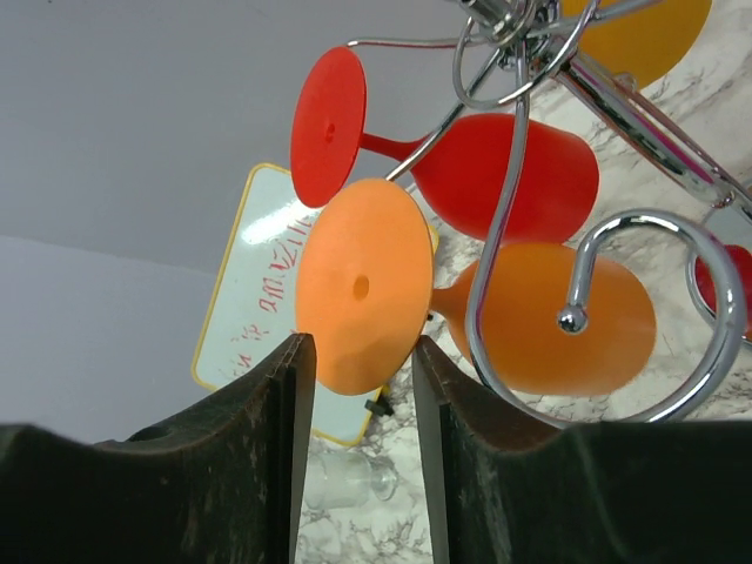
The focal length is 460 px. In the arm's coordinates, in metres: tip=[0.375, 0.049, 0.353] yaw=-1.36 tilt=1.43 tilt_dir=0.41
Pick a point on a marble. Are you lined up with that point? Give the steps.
Marble: at (706, 93)
Where the gripper would land, going straight down: (365, 346)
Error right in the image ≈ 0.056 m
Error up in the image ≈ 0.278 m
Image right, in the arm's axes = (cos(yaw), sin(yaw)) = (cos(-1.36), sin(-1.36)) = (0.209, -0.978)
Image up, in the arm's axes = (-sin(yaw), cos(yaw)) = (0.978, 0.209)
Move = error right × image right + error up × image up = 0.056 × (0.209, -0.978) + 0.278 × (0.978, 0.209) = (0.284, 0.003) m
Target = tip + move = (0.375, 0.049) + (0.284, 0.003) = (0.659, 0.052) m
Length of the move = √(0.284² + 0.003²) = 0.284 m
Lined up (within 0.02 m)? 0.284 ≥ 0.02, so no
